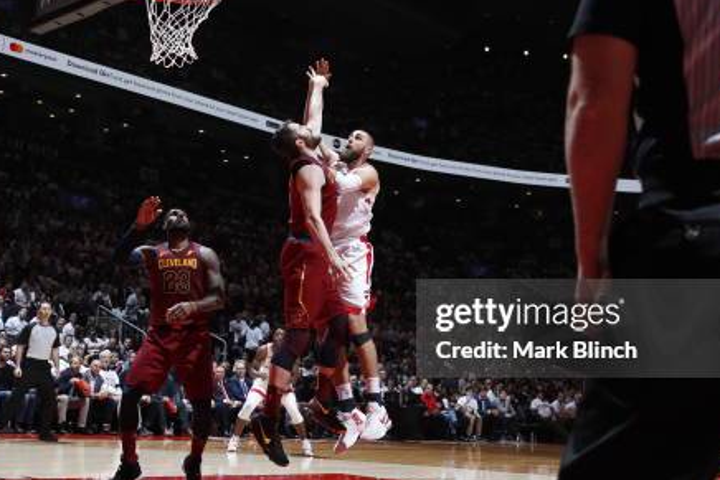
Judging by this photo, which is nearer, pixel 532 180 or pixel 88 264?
pixel 88 264

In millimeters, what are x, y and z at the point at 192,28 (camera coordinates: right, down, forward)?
(-2419, -3051, 12665)

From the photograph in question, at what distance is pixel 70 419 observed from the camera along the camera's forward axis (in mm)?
13952

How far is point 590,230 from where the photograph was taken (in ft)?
5.28

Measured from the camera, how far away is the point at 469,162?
28148mm

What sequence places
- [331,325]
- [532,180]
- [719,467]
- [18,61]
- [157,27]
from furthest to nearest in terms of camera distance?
[532,180], [18,61], [157,27], [331,325], [719,467]

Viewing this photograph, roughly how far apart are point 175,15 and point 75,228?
9.42 metres

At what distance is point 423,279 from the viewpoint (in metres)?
27.9

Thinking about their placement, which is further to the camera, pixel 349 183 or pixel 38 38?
pixel 38 38

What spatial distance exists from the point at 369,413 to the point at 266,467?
3.03 m

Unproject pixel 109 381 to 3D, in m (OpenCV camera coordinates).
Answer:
(-3.90, 2.21, 13.77)

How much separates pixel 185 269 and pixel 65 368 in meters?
8.45

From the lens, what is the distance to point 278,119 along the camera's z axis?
78.0ft

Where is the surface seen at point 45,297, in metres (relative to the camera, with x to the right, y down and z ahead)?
(-5.90, 1.09, 16.49)

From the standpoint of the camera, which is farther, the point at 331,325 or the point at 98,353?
the point at 98,353

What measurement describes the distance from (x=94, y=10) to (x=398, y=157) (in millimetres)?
18267

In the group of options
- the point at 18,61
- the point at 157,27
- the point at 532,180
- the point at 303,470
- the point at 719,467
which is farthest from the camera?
the point at 532,180

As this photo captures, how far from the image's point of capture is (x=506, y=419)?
21211 millimetres

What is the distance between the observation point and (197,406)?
593cm

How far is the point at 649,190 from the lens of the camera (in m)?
1.55

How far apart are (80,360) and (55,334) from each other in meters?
1.73

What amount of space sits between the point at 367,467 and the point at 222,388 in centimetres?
609

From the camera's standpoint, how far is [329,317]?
6.13 metres
